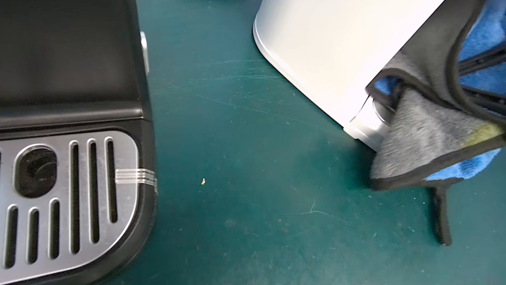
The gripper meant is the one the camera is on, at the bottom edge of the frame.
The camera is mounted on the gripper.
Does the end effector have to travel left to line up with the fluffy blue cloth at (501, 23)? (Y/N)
N
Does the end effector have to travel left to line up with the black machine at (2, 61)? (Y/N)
Y
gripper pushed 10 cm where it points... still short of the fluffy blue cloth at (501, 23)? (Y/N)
Y
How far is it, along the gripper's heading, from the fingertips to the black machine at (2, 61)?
64 mm
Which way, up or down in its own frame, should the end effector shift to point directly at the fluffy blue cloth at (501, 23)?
up
